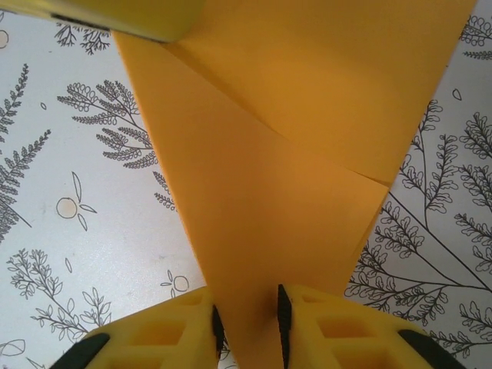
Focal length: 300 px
Q: For the TCP to reach the orange paper sheet at pixel column 274, row 214, what translation is needed in the TCP frame?
A: right: 0.007 m, up: 0.020 m, forward: 0.017 m
